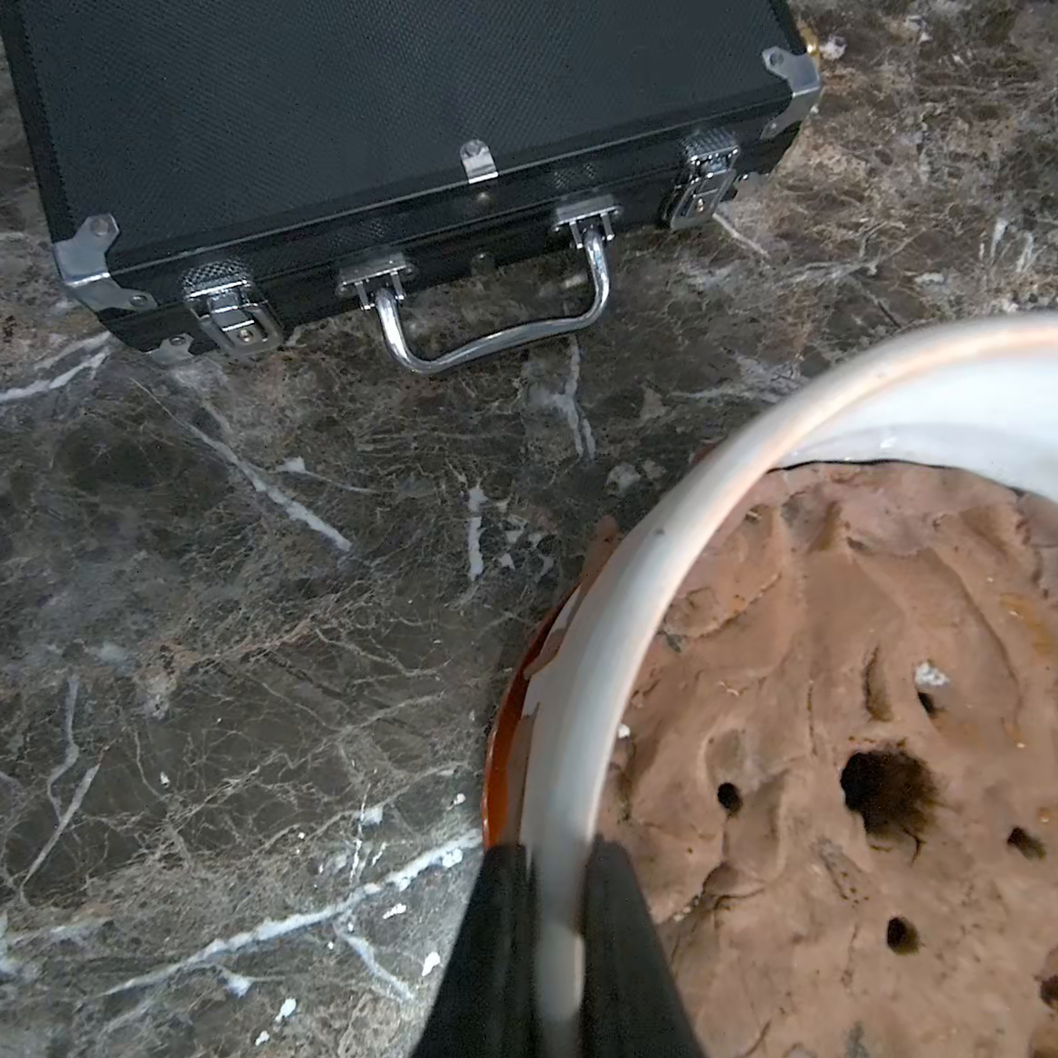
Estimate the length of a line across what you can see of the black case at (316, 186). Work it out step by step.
Physical size: about 26.9 cm
Edge pixels: (38, 186), (738, 186)
Apparent size = 738 - 38 = 700 px
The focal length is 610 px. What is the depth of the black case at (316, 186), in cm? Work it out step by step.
Distance = focal length * physical size / apparent size = 610 * 26.9 / 700 = 23.4 cm
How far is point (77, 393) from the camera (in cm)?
25.7
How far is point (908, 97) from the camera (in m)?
0.325
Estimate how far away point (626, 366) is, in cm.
28.4
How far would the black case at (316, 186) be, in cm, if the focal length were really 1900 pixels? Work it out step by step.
Distance = focal length * physical size / apparent size = 1900 * 26.9 / 700 = 73.0 cm
